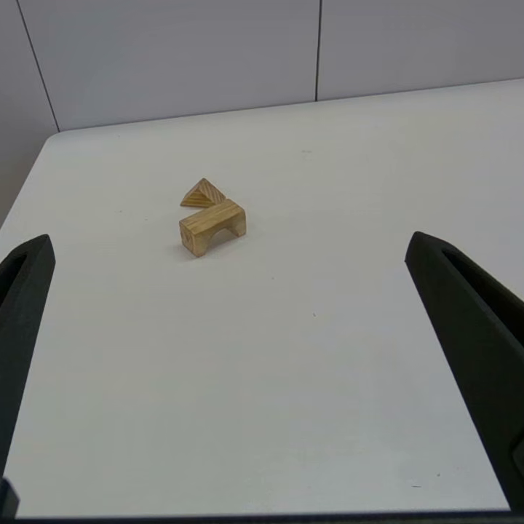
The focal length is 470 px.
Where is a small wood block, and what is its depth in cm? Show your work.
Position in the image: (220, 217)
Edge pixels: (182, 242), (244, 211)
Apparent size = sqrt((244 - 182)^2 + (242 - 211)^2) = 69 px
Real size: about 6.7 cm
Distance = focal length * real size / apparent size = 470 * 6.7 / 69 = 45.6 cm
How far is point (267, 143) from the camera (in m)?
0.623
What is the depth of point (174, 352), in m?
0.372
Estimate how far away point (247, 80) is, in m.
0.692
